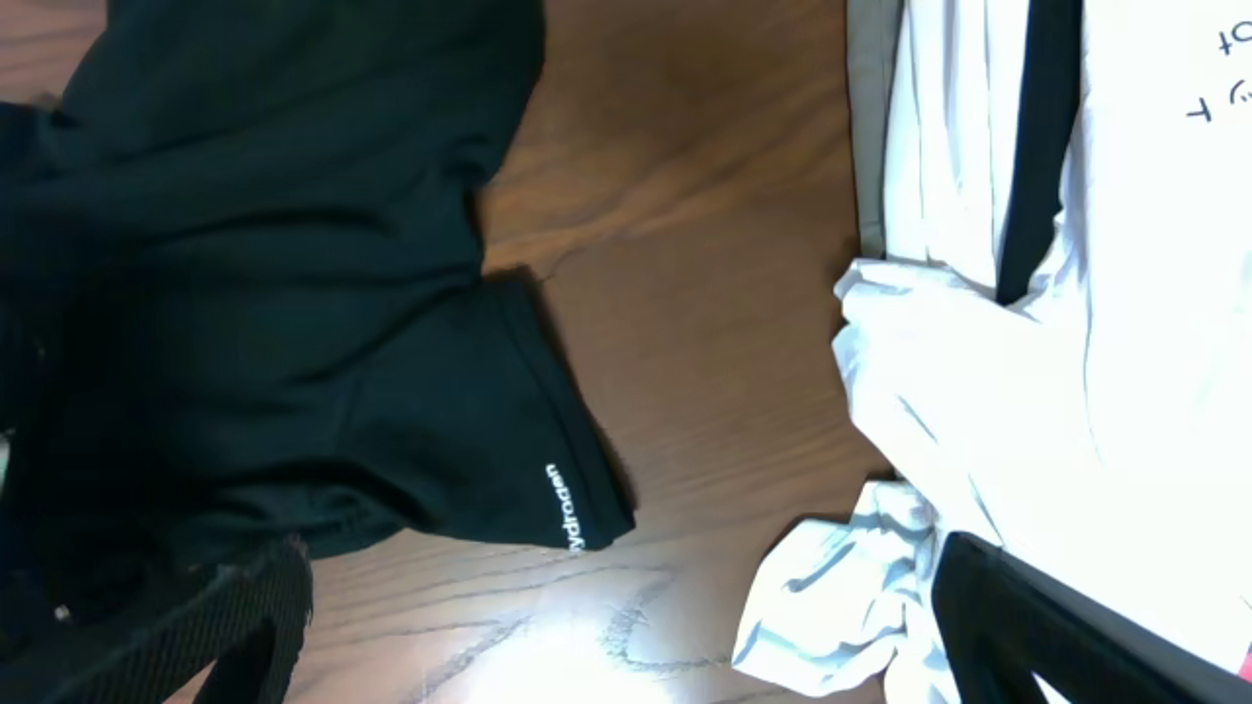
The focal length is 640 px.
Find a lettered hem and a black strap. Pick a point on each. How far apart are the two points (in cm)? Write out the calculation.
Lettered hem: at (552, 507), depth ≈ 33.2 cm
Black strap: at (1028, 137), depth ≈ 31.2 cm
Offset across the image ≈ 30.3 cm
Depth offset = 33.2 − 31.2 = 2.0 cm
Total distance = √(offset across the image² + depth offset²) = √(30.3² + 2.0²) = 30.4 cm
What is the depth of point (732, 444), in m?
0.34
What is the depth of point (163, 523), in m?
0.34
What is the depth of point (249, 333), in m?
0.35
